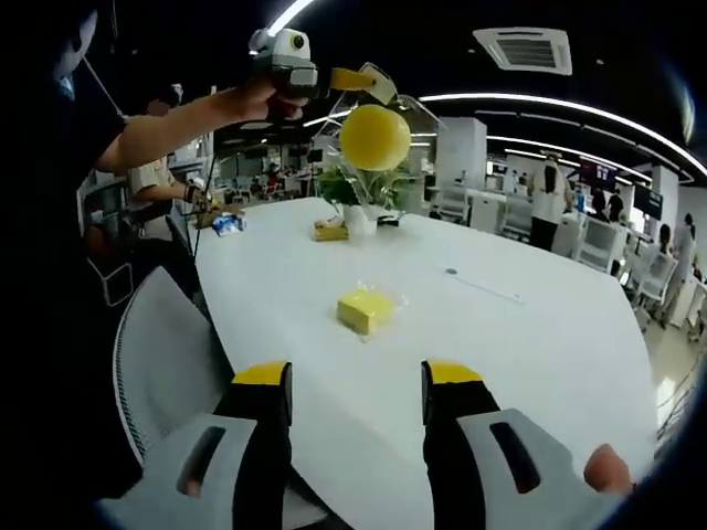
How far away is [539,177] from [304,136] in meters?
5.583

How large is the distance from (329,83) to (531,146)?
264.54 inches

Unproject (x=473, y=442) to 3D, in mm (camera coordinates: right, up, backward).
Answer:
(32, -49, -43)

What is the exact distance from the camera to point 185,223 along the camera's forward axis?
43.98 inches

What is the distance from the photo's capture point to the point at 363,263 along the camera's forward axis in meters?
0.708

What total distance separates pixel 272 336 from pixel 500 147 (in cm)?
673.5

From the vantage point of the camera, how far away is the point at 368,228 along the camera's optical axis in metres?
0.954

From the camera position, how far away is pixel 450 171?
4988 mm

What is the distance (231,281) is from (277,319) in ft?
0.819

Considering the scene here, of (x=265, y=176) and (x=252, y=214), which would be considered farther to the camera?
(x=265, y=176)

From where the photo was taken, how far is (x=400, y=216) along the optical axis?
1.214m

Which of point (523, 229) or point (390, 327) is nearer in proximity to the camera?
point (390, 327)

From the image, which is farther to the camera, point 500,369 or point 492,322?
point 492,322

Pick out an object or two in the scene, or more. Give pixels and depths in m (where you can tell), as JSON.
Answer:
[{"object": "smooth white table", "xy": [552, 354]}, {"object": "round yellow block", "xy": [375, 137], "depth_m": 0.215}]

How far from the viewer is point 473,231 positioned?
107.9 centimetres

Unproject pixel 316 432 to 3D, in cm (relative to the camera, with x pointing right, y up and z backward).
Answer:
(-4.8, -21.3, -23.0)

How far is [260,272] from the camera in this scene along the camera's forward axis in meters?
0.653

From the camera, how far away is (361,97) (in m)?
0.227
